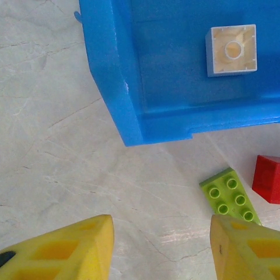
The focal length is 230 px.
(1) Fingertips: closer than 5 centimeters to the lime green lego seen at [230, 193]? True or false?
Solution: false
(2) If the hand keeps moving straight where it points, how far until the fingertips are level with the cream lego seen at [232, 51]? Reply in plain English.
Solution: That'd be 10.5 centimeters.
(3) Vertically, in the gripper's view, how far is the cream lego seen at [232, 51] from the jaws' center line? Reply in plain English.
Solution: 5.9 centimeters up in the wrist view.
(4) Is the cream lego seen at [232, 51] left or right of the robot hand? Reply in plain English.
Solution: Hmm, right.
